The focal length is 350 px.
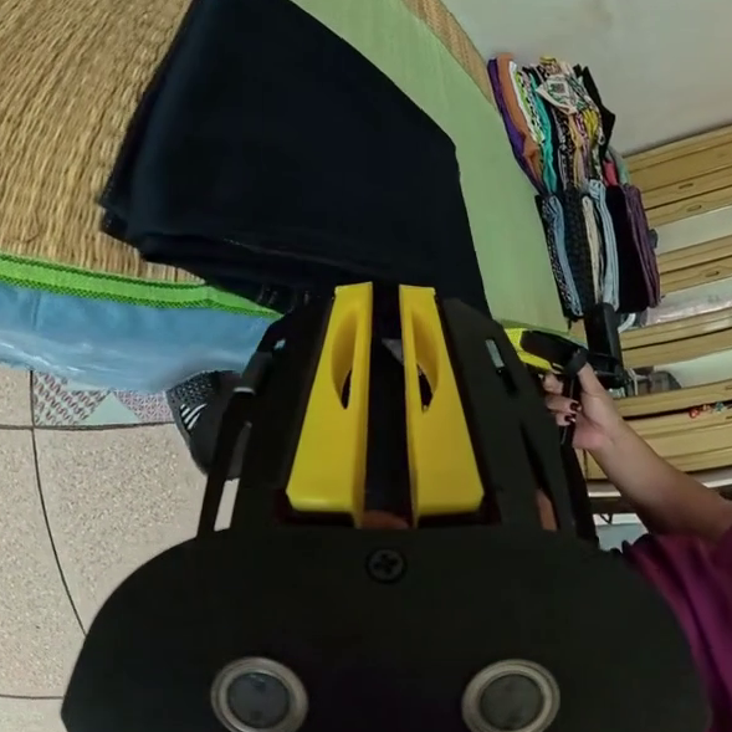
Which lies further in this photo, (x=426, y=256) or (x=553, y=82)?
(x=553, y=82)

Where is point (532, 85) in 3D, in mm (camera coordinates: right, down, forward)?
(735, -1208, 1093)

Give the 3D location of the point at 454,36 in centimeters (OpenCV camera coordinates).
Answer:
(33.0, -124.7, 91.9)

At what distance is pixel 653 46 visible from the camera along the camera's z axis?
2.828 ft

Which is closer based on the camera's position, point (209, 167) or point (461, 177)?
point (209, 167)

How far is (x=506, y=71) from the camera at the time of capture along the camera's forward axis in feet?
3.692

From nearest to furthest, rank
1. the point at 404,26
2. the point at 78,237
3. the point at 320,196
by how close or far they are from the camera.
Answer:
1. the point at 78,237
2. the point at 320,196
3. the point at 404,26

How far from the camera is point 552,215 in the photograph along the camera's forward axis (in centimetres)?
127.5

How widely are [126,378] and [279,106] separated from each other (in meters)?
0.373

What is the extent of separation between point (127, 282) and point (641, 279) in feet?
5.114

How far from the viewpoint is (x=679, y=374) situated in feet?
5.976

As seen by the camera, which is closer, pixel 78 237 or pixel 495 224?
pixel 78 237

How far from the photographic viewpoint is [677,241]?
1.695 metres

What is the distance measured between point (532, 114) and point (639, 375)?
194.9cm

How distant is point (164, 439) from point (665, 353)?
2805 millimetres

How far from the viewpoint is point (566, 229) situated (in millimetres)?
1233

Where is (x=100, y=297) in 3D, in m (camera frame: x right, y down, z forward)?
(-0.209, -0.044, 0.225)

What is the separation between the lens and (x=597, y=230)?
117.0 centimetres

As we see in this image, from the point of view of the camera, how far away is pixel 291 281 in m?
0.295

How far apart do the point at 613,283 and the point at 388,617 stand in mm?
1552

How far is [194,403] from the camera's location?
3.005 ft

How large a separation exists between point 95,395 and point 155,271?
808 mm

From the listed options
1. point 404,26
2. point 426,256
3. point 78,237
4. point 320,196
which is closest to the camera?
point 78,237
